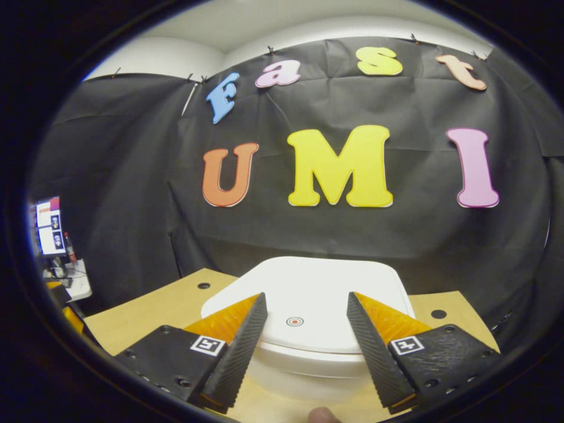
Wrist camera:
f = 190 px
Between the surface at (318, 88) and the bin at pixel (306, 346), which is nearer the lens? The bin at pixel (306, 346) is closer to the camera.
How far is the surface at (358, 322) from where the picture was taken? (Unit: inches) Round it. 4 in or so.
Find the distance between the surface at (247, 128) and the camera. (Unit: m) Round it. It's 0.74 m away.
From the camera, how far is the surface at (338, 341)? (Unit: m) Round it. That's 0.09 m.
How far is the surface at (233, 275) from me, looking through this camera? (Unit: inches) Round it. Its depth is about 32 in.
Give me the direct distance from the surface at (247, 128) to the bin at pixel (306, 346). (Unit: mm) Approximately 841 mm.
